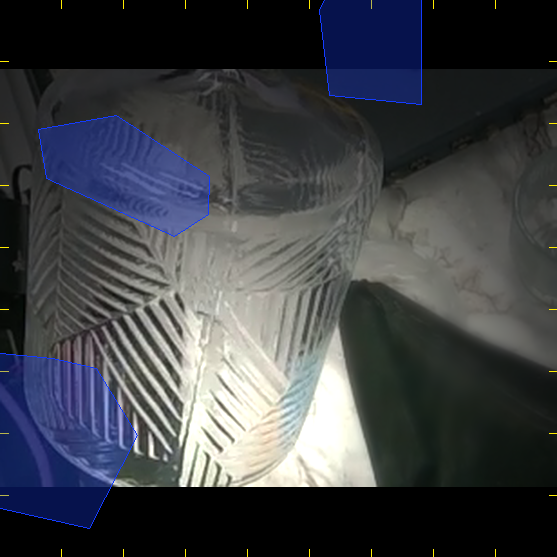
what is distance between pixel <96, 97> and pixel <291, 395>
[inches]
3 in

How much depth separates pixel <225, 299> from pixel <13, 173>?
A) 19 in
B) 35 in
A

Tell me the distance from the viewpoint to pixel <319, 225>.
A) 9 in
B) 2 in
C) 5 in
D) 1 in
C

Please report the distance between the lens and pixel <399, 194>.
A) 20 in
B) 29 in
A

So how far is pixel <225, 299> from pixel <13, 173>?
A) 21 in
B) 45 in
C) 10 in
A

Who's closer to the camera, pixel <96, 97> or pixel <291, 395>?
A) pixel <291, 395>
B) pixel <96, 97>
B

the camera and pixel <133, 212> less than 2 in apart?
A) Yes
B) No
B

